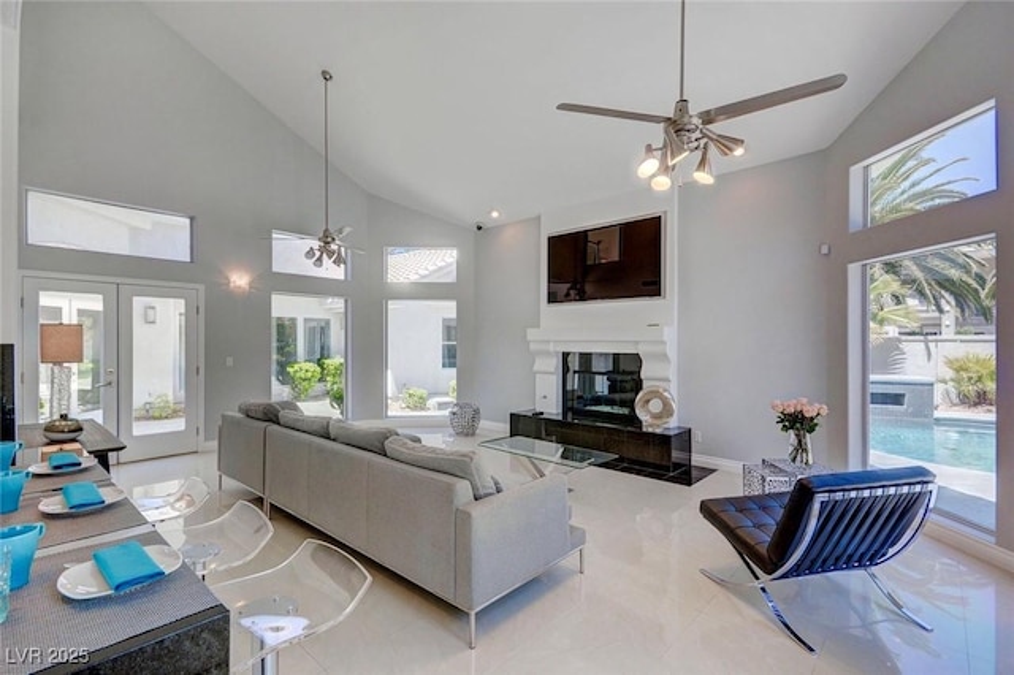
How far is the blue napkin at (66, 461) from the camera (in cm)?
196.2
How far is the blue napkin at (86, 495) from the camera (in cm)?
151.3
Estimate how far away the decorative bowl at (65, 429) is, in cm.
293.8
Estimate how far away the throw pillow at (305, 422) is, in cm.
341.3
